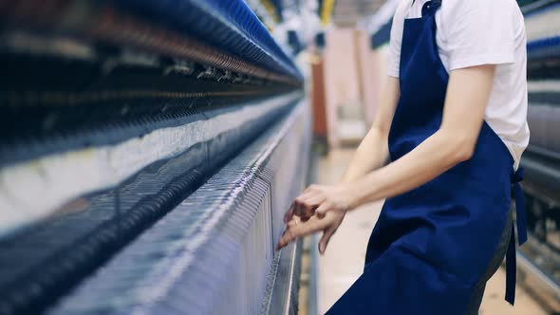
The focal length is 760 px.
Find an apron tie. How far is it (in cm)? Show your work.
Location: (513, 237)
Edges: (510, 303), (521, 167)
Span in pixels = sqrt((521 - 510)**2 + (303 - 167)**2) = 136 px
Actual span ~ 33.0 cm
Distance from the camera = focal length * actual span / span in pixels = 760 * 33.0 / 136 = 184.4 cm
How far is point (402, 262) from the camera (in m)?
1.581
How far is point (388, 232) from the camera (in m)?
1.702
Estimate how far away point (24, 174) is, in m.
1.026
